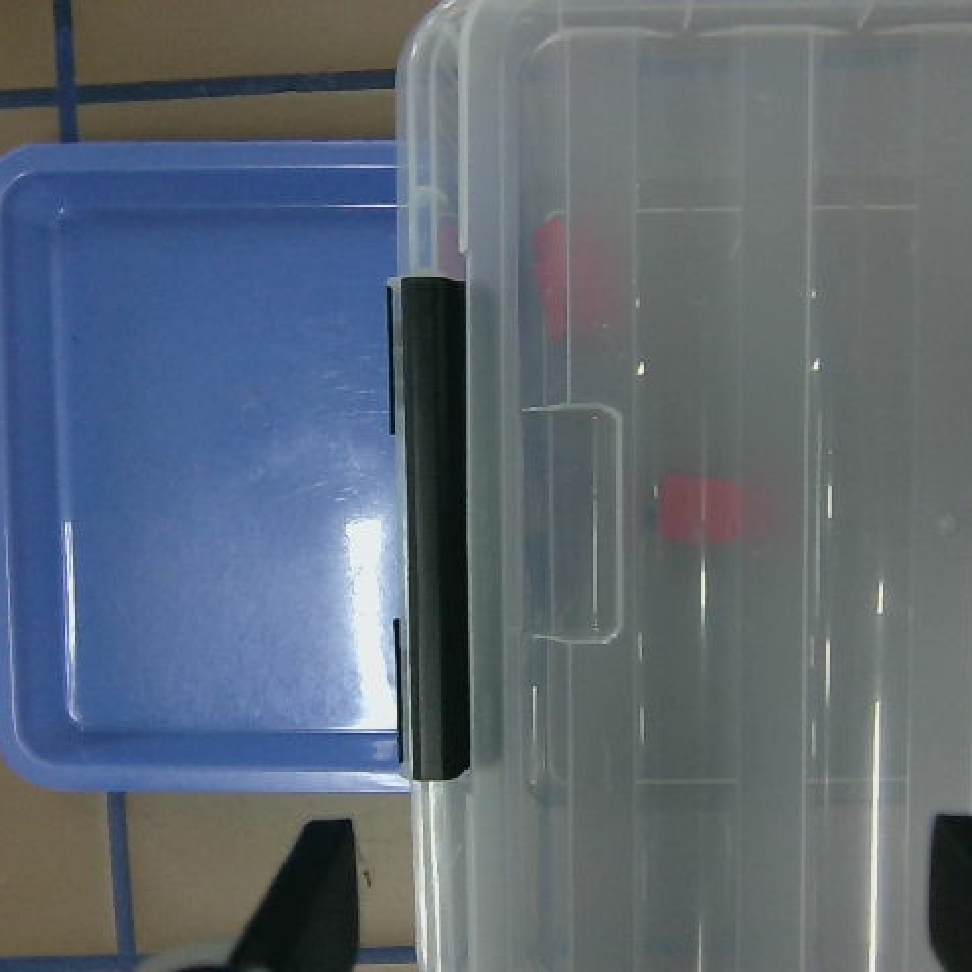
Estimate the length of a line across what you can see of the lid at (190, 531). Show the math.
Actual size ~ 33.5 cm
Edge pixels: (183, 144), (196, 788)
Size in pixels = sqrt((196 - 183)**2 + (788 - 144)**2) = 644 px
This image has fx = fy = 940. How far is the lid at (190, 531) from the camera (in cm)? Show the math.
Distance from the camera = focal length * actual size / size in pixels = 940 * 33.5 / 644 = 48.9 cm
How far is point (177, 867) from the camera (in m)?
0.520
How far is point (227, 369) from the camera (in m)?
0.504
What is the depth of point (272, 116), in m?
0.498
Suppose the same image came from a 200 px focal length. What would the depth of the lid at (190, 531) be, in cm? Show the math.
Distance from the camera = focal length * actual size / size in pixels = 200 * 33.5 / 644 = 10.4 cm
